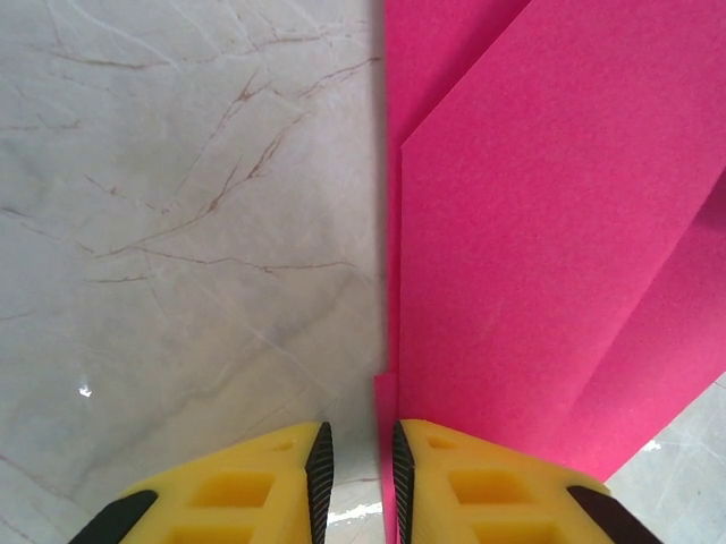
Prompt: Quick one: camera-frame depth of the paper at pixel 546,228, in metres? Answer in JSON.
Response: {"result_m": 0.087}

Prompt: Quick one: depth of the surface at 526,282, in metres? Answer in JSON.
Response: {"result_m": 0.089}

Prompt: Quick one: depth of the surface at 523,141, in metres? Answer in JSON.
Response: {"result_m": 0.081}

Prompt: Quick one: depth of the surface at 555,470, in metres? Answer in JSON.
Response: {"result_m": 0.067}

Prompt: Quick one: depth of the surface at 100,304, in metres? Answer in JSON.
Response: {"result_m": 0.073}

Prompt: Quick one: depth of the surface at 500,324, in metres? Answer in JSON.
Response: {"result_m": 0.091}

